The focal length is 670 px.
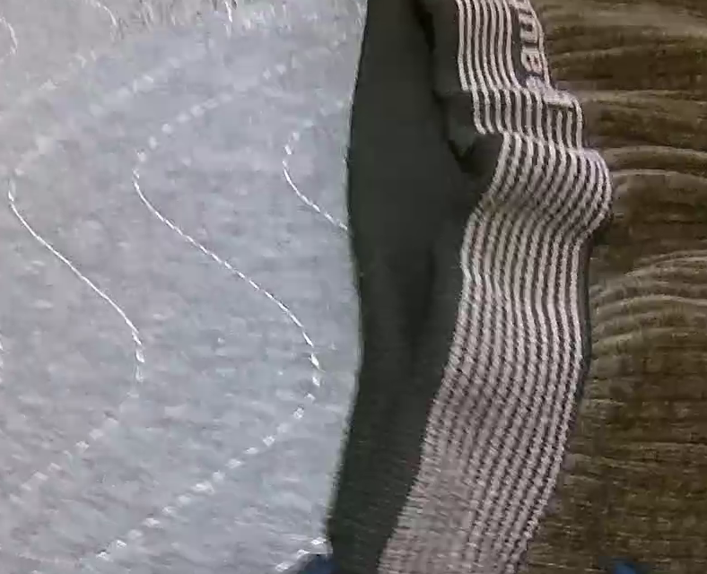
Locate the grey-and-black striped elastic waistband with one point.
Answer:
(517, 313)

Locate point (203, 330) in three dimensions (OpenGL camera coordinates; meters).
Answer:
(-0.042, -0.011, -0.182)

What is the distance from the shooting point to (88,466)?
0.167 meters

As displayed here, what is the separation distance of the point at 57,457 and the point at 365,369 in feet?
0.292

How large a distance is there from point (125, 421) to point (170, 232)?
0.057 m

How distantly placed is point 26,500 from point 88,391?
0.035 metres

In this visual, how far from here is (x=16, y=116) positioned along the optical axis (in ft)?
0.729

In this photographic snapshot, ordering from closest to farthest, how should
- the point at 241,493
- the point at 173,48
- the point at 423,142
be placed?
1. the point at 241,493
2. the point at 423,142
3. the point at 173,48

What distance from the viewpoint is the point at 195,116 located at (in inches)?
8.49

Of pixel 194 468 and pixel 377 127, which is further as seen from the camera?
pixel 377 127

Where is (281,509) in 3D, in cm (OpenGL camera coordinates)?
(-1.9, -5.5, -16.0)

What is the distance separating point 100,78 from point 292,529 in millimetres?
173

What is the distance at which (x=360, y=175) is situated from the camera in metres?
0.196

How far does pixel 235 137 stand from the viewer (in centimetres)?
21.0

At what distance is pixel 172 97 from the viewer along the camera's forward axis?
0.221 m

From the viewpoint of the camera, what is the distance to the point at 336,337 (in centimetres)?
17.9

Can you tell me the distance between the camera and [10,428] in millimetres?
172

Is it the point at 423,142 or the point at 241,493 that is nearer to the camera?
the point at 241,493
